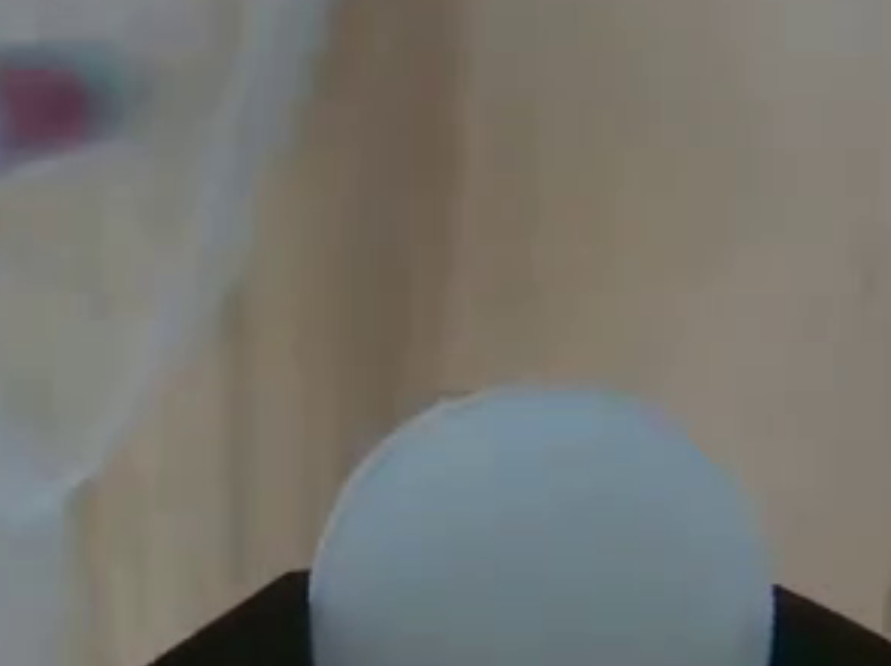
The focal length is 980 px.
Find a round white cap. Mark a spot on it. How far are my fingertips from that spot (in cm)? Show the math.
Where the fingertips would meet: at (544, 632), depth: about 11.0 cm
Round white cap: at (543, 597), depth: about 9.0 cm
Forward = object depth - fingertip depth = 9.0 - 11.0 = -2.0 cm
Right of the fingertips: about -0.2 cm
Down from the fingertips: about -0.7 cm
Distance = sqrt(forward^2 + right^2 + down^2) = sqrt((-2.0)^2 + (-0.2)^2 + (-0.7)^2) = 2.1 cm
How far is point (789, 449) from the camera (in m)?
0.225
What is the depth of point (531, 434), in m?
0.090
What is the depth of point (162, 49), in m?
0.208
